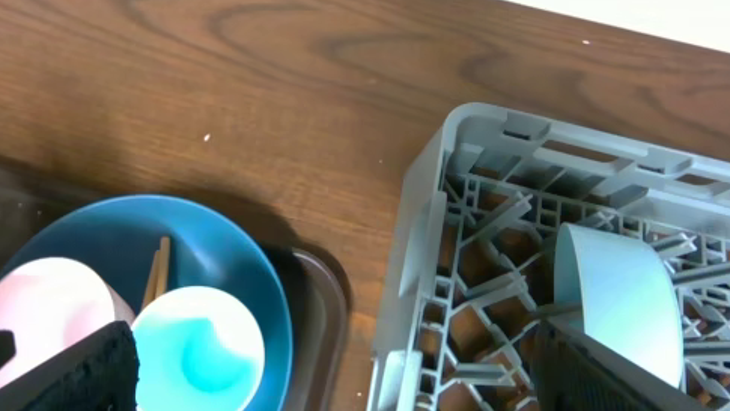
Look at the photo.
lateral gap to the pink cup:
Left: 156 mm
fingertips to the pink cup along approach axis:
150 mm
